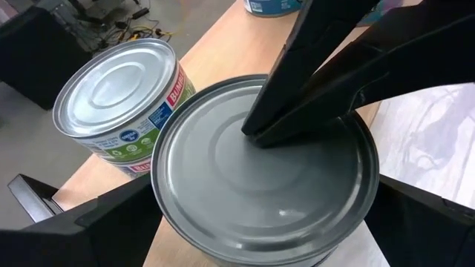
> Estimate how much forward motion is left before the fingertips come level with the plain silver lid @ column 119, row 82. (Unit: cm) A rough figure will do.
6 cm
> My fingers vs the plain silver lid @ column 119, row 82: how far apart, left to right (cm)? A rough figure will do.
left by 9 cm
> Under 6.3 cm from my fingertips to the silver-lidded tuna tin @ column 264, row 206?
yes
